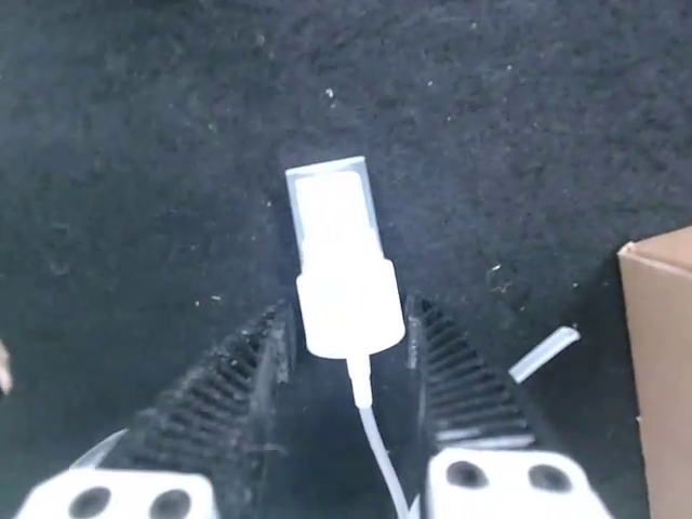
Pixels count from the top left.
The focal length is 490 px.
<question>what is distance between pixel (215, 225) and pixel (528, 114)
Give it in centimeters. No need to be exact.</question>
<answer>~8 centimeters</answer>
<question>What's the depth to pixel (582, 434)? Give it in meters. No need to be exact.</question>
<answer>It's 0.14 meters away.</answer>
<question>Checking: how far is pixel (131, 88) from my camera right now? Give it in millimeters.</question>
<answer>Maybe 115 millimeters.</answer>
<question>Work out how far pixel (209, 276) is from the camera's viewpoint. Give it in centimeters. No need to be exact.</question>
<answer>That's 13 centimeters.</answer>
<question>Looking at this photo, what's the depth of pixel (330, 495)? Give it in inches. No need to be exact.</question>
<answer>About 6 inches from the camera.</answer>
